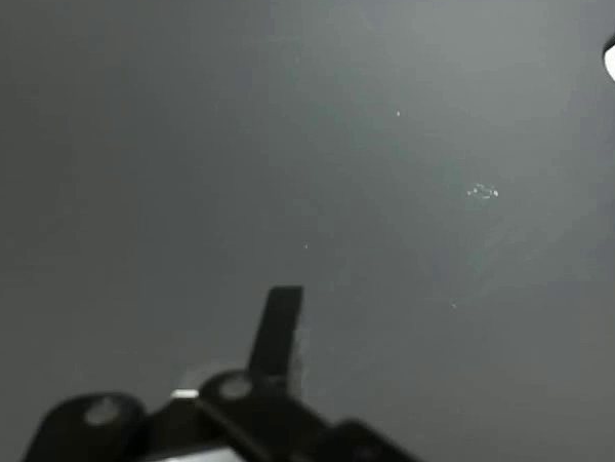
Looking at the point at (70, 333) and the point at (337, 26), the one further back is the point at (70, 333).
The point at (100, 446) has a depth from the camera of 4.0 in.
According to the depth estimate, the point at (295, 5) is 17.1 in from the camera.
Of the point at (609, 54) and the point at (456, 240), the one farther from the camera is the point at (456, 240).
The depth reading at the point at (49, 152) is 19.2 in.
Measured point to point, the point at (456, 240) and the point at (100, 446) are 16.3 in apart.
